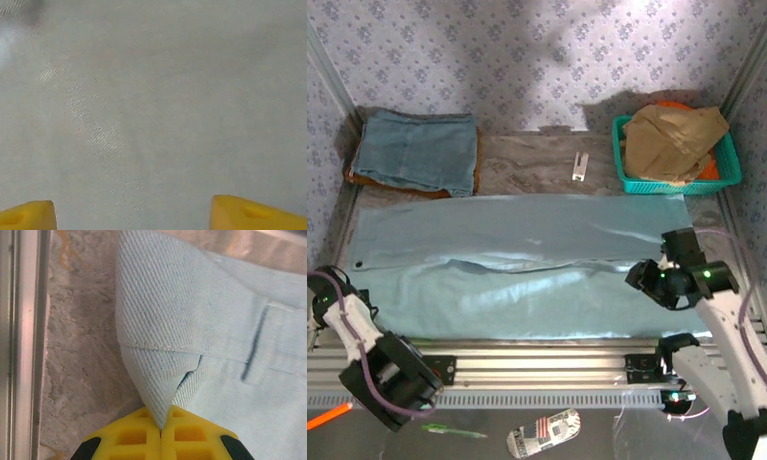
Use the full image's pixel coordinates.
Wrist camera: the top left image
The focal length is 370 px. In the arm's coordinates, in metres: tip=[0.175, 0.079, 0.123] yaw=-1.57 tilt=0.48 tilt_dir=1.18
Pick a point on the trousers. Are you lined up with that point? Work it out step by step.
Trousers: pixel (156, 86)
Where the gripper would land: (224, 94)
Error right in the image ≈ -0.037 m
Error up in the image ≈ 0.000 m
Image right, in the arm's axes = (cos(yaw), sin(yaw)) = (cos(-1.57), sin(-1.57)) = (0.001, -1.000)
Image up, in the arm's axes = (-sin(yaw), cos(yaw)) = (1.000, 0.001)
Move = error right × image right + error up × image up = -0.037 × (0.001, -1.000) + 0.000 × (1.000, 0.001) = (0.000, 0.037) m
New position = tip + move = (0.175, 0.079) + (0.000, 0.037) = (0.175, 0.116) m
Distance to move = √(0.000² + 0.037²) = 0.037 m
Lined up (within 0.02 m)? 0.037 ≥ 0.02, so no
